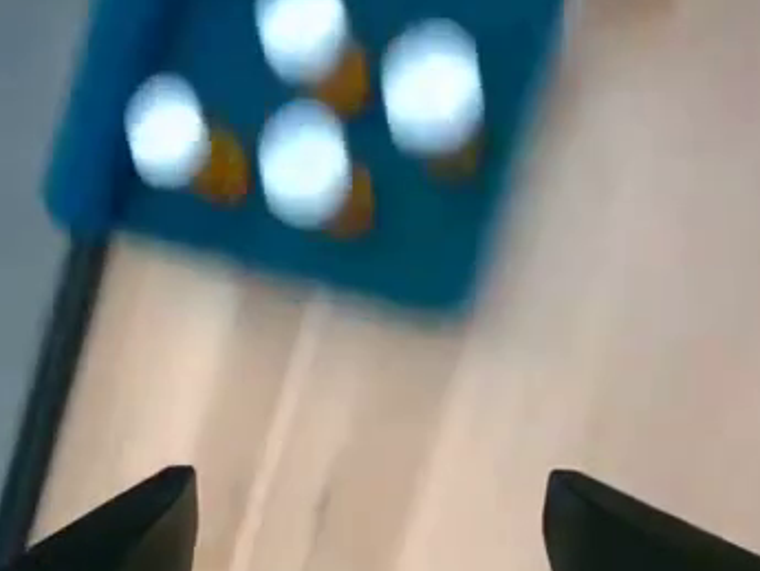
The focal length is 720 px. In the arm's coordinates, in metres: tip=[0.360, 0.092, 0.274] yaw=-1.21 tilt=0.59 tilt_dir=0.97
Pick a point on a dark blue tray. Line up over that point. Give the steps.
Dark blue tray: pixel (164, 25)
Spot straight below the gripper: (521, 486)
Offset right in the image ≈ -0.201 m
Offset up in the image ≈ 0.284 m
Image right, in the arm's axes = (cos(yaw), sin(yaw)) = (cos(-1.21), sin(-1.21)) = (0.353, -0.936)
Image up, in the arm's axes = (-sin(yaw), cos(yaw)) = (0.936, 0.353)
Move = offset right * image right + offset up * image up = -0.201 * (0.353, -0.936) + 0.284 * (0.936, 0.353) = (0.195, 0.288) m
Target = tip + move = (0.360, 0.092) + (0.195, 0.288) = (0.555, 0.380) m
Distance to move = sqrt(0.195^2 + 0.288^2) = 0.348 m
Lined up before the move (within 0.02 m)? 0.348 >= 0.02, so no
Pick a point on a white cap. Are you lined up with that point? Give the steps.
White cap: pixel (170, 146)
Spot straight below the gripper: (521, 486)
Offset right in the image ≈ -0.164 m
Offset up in the image ≈ 0.176 m
Image right, in the arm's axes = (cos(yaw), sin(yaw)) = (cos(-1.21), sin(-1.21)) = (0.353, -0.936)
Image up, in the arm's axes = (-sin(yaw), cos(yaw)) = (0.936, 0.353)
Move = offset right * image right + offset up * image up = -0.164 * (0.353, -0.936) + 0.176 * (0.936, 0.353) = (0.107, 0.216) m
Target = tip + move = (0.360, 0.092) + (0.107, 0.216) = (0.467, 0.308) m
Distance to move = sqrt(0.107^2 + 0.216^2) = 0.241 m
Lined up (within 0.02 m)? 0.241 >= 0.02, so no
